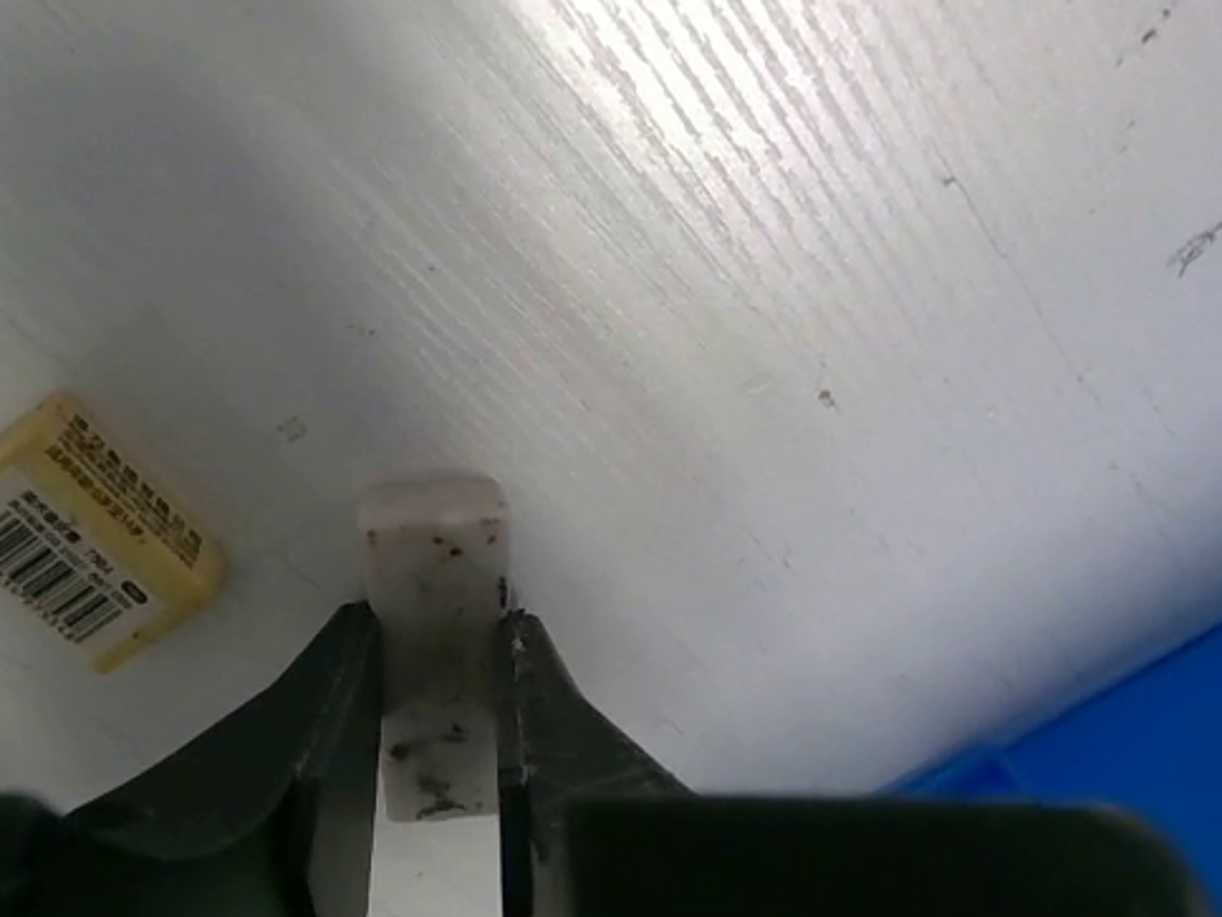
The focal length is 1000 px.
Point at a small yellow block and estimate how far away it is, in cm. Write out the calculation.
Position in the image: (51, 509)
Opposite edges: (20, 597), (145, 472)
Apparent size = √((145 − 20)² + (597 − 472)²) = 177 px
Physical size ≈ 2.3 cm
Distance from the camera = focal length × physical size / apparent size = 1000 × 2.3 / 177 = 13.0 cm
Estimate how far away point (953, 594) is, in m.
0.161
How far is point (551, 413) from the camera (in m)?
0.139
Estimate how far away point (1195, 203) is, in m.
0.132
